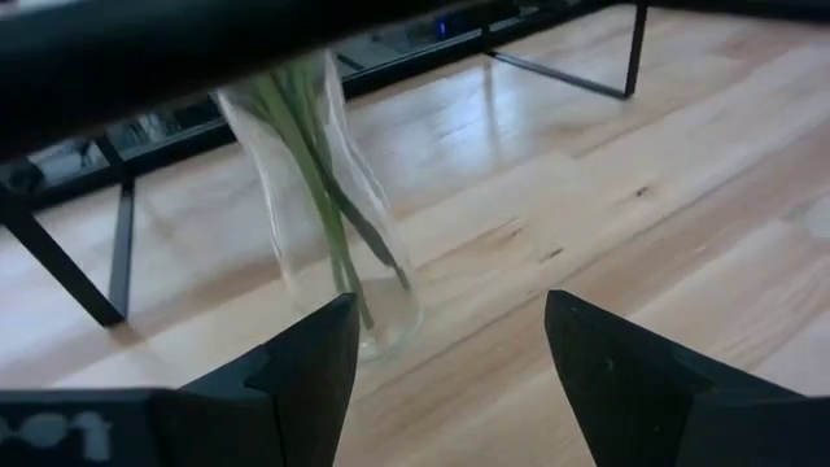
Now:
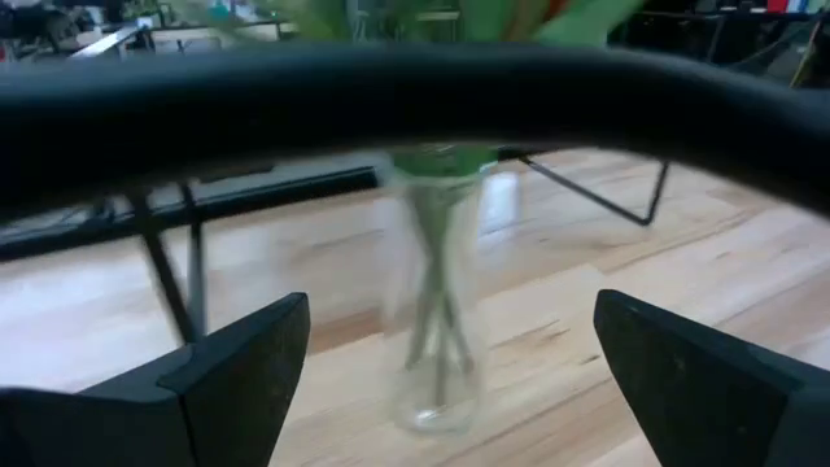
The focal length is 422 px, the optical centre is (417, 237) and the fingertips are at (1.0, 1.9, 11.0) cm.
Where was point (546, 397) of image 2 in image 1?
[496, 305]
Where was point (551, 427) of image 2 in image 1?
[501, 337]
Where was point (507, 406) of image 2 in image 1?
[449, 321]
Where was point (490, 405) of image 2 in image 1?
[427, 324]
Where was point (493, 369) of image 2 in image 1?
[437, 281]
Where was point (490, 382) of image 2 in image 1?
[427, 299]
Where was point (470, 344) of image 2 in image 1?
[399, 262]
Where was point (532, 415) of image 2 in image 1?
[478, 327]
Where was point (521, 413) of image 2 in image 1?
[466, 326]
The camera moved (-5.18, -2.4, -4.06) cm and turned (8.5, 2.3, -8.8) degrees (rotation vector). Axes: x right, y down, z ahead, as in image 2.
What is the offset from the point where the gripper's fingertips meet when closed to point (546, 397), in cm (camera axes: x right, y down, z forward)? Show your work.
Same point in image 1: (496, 305)
Lens distortion: small
Corrected for the turn = (496, 305) rotated by (-8.5, -2.3, 8.8) degrees = (465, 381)
Parallax in x = 465 - 546 = -81 px
Pixels from centre = 465 - 417 = 48 px
Depth = (focal length * move right - pixels from centre * move ahead) / parallax = (422 * (-5.18) - 48 * (-4.06)) / (-81) = (-2185.96 - (-194.88)) / (-81) = -1991.08 / (-81) = 24.6 cm
Right of the camera = (x - centre x) * depth / focal length = (546 - 417) * 24.6 / 422 = 7.5 cm
Down from the camera = (y - centre y) * depth / focal length = (397 - 237) * 24.6 / 422 = 9.3 cm
Offset = (right, down, depth) - fingertips = (7.5, 9.3, 24.6) - (1.0, 1.9, 11.0) = (6.5, 7.4, 13.6) cm
If I closed now, would that point be between the fingertips? no
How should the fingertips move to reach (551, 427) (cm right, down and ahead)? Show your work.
Same point in image 1: (501, 337)
Lens distortion: small
Corrected for the turn = (501, 337) rotated by (-8.5, -2.3, 8.8) degrees = (465, 416)
Parallax in x = 465 - 551 = -86 px
Pixels from centre = 465 - 417 = 48 px
Depth = (focal length * move right - pixels from centre * move ahead) / parallax = (422 * (-5.18) - 48 * (-4.06)) / (-86) = (-2185.96 - (-194.88)) / (-86) = -1991.08 / (-86) = 23.2 cm
Right of the camera = (x - centre x) * depth / focal length = (551 - 417) * 23.2 / 422 = 7.4 cm
Down from the camera = (y - centre y) * depth / focal length = (427 - 237) * 23.2 / 422 = 10.4 cm
Offset = (right, down, depth) - fingertips = (7.4, 10.4, 23.2) - (1.0, 1.9, 11.0) = (6.4, 8.5, 12.2) cm
If I closed now, would that point be between the fingertips? no
